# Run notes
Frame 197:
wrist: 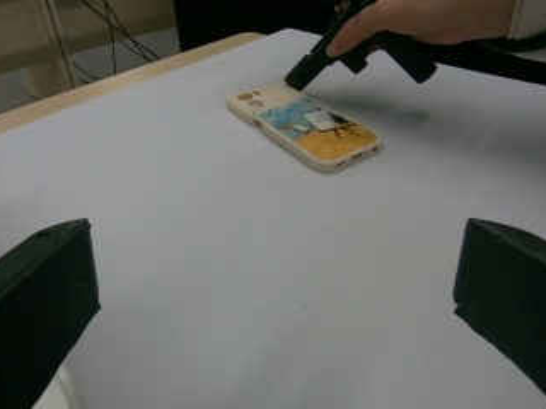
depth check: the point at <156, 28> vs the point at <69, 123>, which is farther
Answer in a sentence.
Ranking the point at <156, 28> and the point at <69, 123> by depth, the farther comes out as the point at <156, 28>.
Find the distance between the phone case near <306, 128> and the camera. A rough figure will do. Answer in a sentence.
From the lens, the phone case near <306, 128> is about 371 millimeters away.
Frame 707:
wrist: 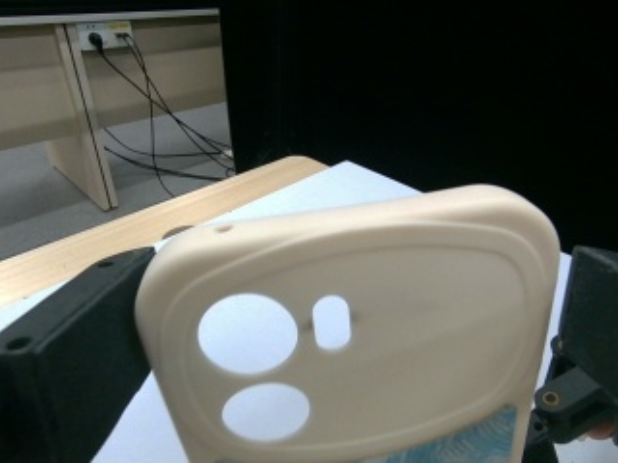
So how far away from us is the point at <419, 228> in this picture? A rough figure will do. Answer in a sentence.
From the lens, the point at <419, 228> is about 77 millimeters away.
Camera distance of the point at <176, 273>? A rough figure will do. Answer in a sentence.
Measured from the camera, the point at <176, 273> is 79 millimeters away.
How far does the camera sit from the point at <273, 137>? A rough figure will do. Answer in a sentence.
The depth of the point at <273, 137> is 1443 millimeters.
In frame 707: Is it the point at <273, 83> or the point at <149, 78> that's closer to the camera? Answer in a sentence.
Of the point at <273, 83> and the point at <149, 78>, the shallower in depth is the point at <273, 83>.
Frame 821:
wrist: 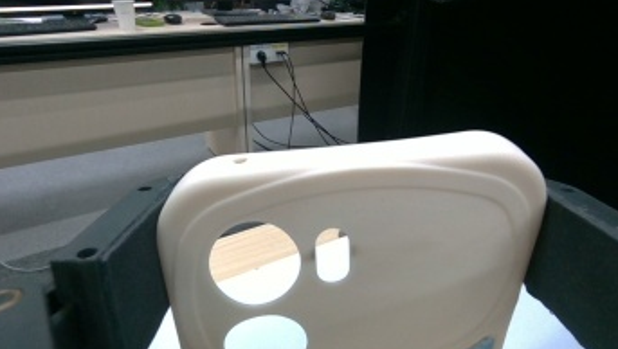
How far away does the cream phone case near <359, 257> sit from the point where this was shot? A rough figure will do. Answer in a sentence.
Along the camera's viewing axis, the cream phone case near <359, 257> is 83 millimeters out.
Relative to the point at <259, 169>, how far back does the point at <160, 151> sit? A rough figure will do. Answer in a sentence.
The depth of the point at <160, 151> minus the depth of the point at <259, 169> comes out to 2176 millimeters.
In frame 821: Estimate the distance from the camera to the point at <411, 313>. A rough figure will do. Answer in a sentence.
The z-distance from the camera to the point at <411, 313> is 89 millimeters.
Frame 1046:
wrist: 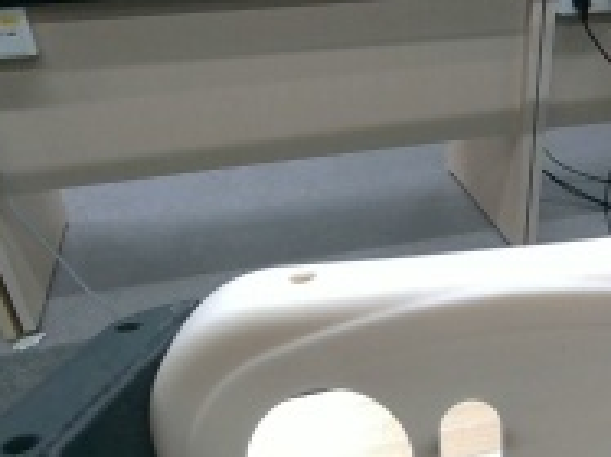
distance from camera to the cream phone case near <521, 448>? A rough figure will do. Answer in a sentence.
The estimated depth of the cream phone case near <521, 448> from the camera is 77 millimeters.
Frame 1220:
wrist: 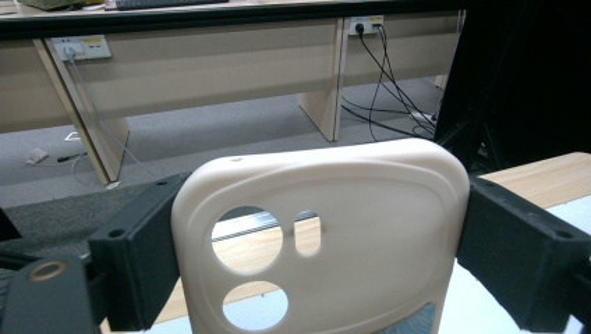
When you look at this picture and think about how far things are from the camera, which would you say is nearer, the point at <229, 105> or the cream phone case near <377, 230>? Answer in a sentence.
In this photo, of the point at <229, 105> and the cream phone case near <377, 230>, the one closer to the camera is the cream phone case near <377, 230>.
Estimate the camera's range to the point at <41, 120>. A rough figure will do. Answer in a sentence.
Relative to the camera, the point at <41, 120> sits at a depth of 1269 millimeters.
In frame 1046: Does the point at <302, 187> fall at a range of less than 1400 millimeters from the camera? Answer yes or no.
no
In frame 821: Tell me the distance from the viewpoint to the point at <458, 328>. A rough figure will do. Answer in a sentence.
The distance between the lens and the point at <458, 328> is 92 millimeters.
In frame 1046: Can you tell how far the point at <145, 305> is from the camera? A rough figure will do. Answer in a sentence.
From where the picture was taken, the point at <145, 305> is about 1774 millimeters away.
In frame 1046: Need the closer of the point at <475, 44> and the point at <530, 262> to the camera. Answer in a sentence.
In the comparison between the point at <475, 44> and the point at <530, 262>, the closer to the camera is the point at <530, 262>.
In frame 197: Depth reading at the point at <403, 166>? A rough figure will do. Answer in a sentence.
The distance between the camera and the point at <403, 166> comes out to 348 millimeters.
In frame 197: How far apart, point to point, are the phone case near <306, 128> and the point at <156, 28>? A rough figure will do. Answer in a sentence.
The 3D distance between the phone case near <306, 128> and the point at <156, 28> comes to 1711 millimeters.
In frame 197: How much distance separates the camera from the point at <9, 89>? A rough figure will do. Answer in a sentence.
The camera is separated from the point at <9, 89> by 1997 millimeters.
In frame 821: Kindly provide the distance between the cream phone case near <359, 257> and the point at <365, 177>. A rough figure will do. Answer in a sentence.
A straight line from the cream phone case near <359, 257> to the point at <365, 177> would be 18 millimeters long.
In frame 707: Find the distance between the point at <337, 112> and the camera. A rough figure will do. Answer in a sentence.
Along the camera's viewing axis, the point at <337, 112> is 1297 millimeters out.
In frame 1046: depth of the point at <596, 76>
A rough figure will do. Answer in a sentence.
Looking through the camera, the point at <596, 76> is about 1585 millimeters away.
